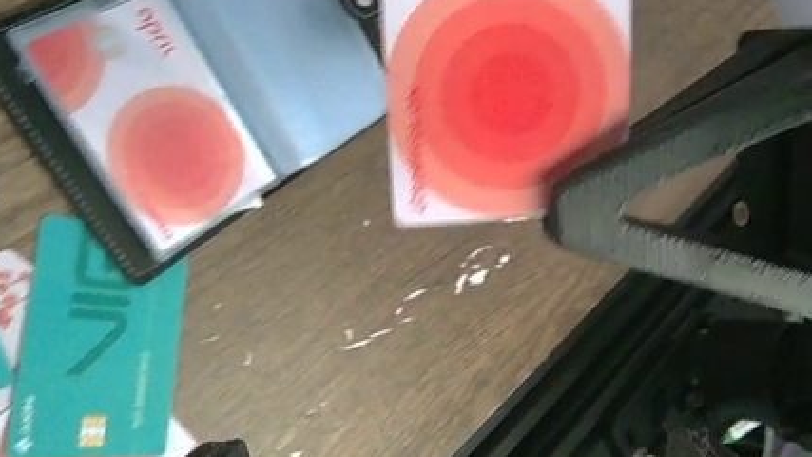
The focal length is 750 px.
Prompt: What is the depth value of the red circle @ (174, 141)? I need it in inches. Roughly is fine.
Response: 11 in

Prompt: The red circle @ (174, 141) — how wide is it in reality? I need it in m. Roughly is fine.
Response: 0.05 m

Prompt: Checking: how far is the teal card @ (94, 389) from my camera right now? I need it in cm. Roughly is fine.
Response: 27 cm

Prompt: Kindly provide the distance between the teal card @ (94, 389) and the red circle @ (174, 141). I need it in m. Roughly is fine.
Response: 0.10 m

